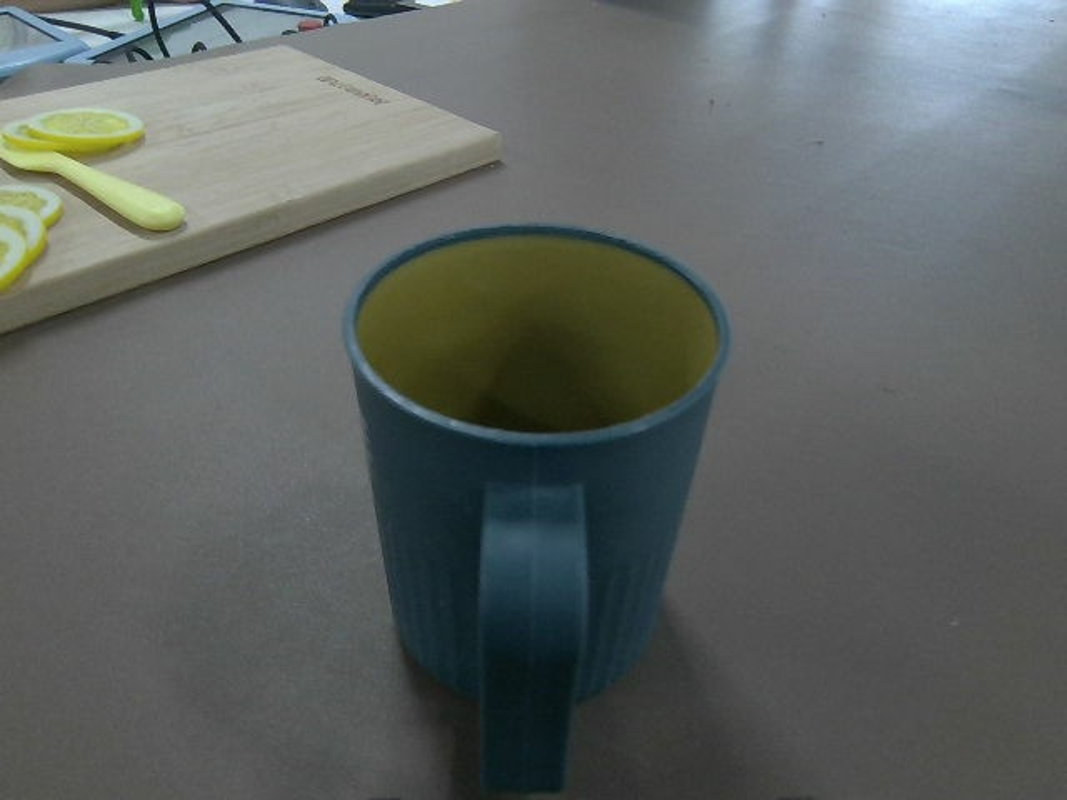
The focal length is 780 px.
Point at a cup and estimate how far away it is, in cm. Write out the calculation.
Pixel: (539, 362)
Opposite edges: (442, 681), (565, 227)
Apparent span = √((565 − 442)² + (681 − 227)²) = 470 px
Physical span ≈ 11.8 cm
Depth = focal length × physical span ÷ apparent span = 780 × 11.8 ÷ 470 = 19.6 cm
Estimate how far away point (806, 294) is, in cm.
36.6
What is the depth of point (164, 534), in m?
0.238
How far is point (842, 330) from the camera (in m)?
0.343
